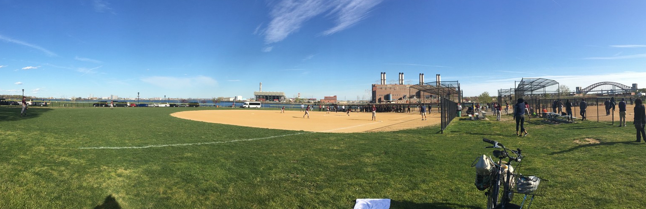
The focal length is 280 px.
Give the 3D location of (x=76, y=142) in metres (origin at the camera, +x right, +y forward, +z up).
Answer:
(-8.70, 9.10, -1.34)

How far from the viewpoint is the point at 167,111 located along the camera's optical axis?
4294 cm

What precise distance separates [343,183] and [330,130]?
42.1 feet

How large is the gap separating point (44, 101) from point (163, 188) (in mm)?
78224

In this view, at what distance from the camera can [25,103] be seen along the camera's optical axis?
20622 millimetres

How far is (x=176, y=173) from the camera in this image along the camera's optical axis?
639 cm

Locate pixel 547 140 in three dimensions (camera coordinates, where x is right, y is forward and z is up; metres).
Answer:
(8.96, 12.20, -1.48)

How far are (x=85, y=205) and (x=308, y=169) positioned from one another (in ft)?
15.3

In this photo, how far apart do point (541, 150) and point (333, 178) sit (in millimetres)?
7707

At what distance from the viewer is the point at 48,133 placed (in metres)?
10.5

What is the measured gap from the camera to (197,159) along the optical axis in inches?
312

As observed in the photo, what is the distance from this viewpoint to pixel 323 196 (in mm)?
5372

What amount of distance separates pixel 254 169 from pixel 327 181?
6.69 feet

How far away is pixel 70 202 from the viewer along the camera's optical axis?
4395 mm

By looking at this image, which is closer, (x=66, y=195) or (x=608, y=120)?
(x=66, y=195)

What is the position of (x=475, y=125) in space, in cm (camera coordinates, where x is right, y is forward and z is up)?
(1036, 2040, -147)

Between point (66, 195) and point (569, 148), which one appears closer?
point (66, 195)

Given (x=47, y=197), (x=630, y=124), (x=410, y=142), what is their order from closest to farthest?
(x=47, y=197) < (x=410, y=142) < (x=630, y=124)

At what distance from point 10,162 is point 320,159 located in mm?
7539

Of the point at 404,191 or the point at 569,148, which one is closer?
the point at 404,191

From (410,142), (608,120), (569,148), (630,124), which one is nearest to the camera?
(569,148)

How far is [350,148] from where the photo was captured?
1073cm

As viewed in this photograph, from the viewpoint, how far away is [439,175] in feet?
22.1
